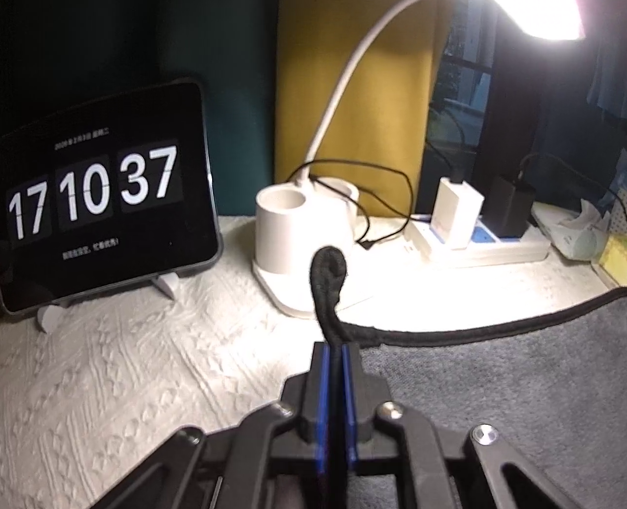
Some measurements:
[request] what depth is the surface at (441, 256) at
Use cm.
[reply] 27.9cm
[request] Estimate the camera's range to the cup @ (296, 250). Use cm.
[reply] 24.6cm
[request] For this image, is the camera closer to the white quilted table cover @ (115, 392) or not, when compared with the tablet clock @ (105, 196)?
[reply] yes
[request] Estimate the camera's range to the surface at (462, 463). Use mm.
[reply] 54mm
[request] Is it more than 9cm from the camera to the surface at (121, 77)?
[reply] yes
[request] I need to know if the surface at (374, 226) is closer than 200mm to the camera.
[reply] no
